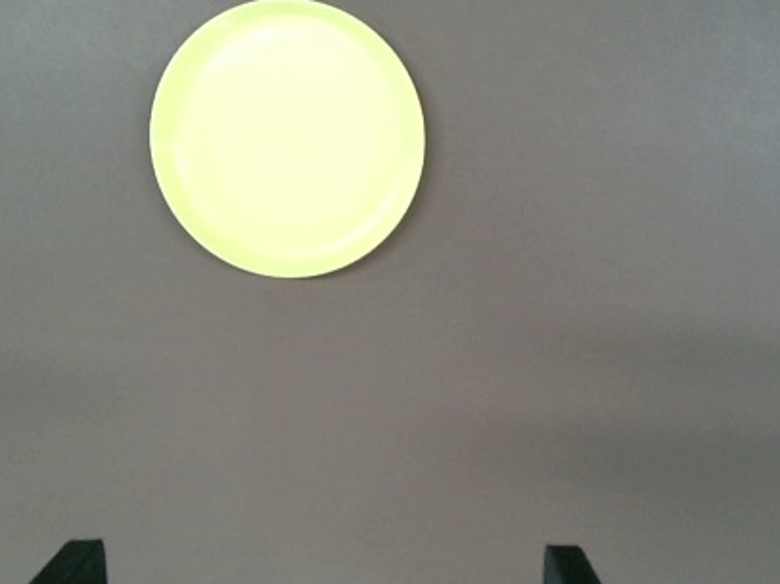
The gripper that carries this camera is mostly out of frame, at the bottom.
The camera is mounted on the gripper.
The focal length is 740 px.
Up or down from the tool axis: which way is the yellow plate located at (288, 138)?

up

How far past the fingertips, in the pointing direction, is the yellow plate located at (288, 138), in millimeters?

362 mm

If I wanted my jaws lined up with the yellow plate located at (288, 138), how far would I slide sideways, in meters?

left by 0.050 m

